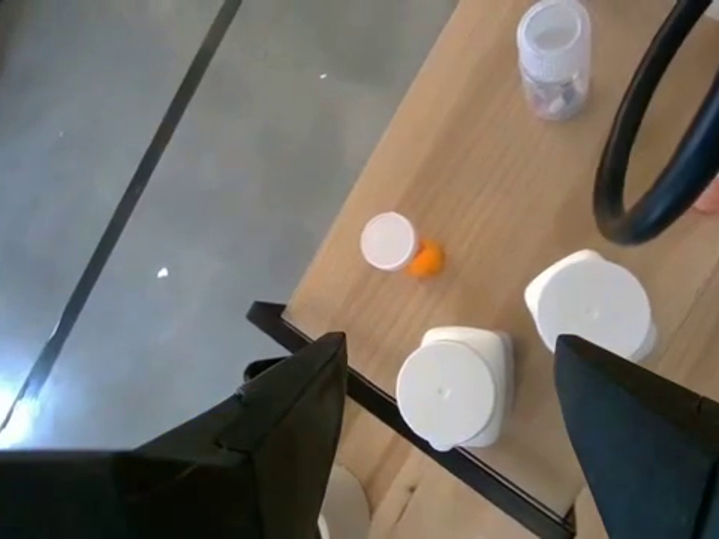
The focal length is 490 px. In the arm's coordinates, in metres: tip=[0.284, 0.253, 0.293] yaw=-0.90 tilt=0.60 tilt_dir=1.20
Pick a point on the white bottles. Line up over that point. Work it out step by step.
White bottles: at (453, 385)
Where the gripper would land: (534, 354)
Gap right in the image ≈ -0.022 m
Gap up in the image ≈ -0.011 m
Image right, in the arm's axes = (cos(yaw), sin(yaw)) = (cos(-0.90), sin(-0.90)) = (0.622, -0.783)
Image up, in the arm's axes = (-sin(yaw), cos(yaw)) = (0.783, 0.622)
Move = gap right * image right + gap up * image up = -0.022 * (0.622, -0.783) + (-0.011) * (0.783, 0.622) = (-0.022, 0.010) m
Target = tip + move = (0.284, 0.253) + (-0.022, 0.010) = (0.262, 0.263) m
Length of the move = sqrt((-0.022)^2 + 0.010^2) = 0.024 m
Lined up already (within 0.02 m)? 0.024 >= 0.02, so no
